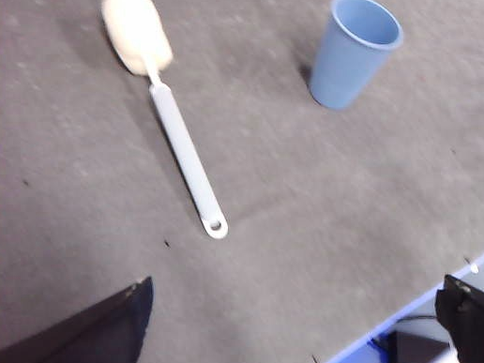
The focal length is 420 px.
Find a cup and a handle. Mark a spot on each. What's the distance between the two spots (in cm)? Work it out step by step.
Cup: pixel (370, 23), depth ≈ 48.9 cm
Handle: pixel (210, 213), depth ≈ 38.2 cm
Offset in the image plane ≈ 26.9 cm
Depth offset = 48.9 - 38.2 = 10.7 cm
Total distance = sqrt(offset in the image plane^2 + depth offset^2) = sqrt(26.9^2 + 10.7^2) = 28.9 cm
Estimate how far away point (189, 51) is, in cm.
49.9
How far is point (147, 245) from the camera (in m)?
0.356
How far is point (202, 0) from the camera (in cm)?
55.6
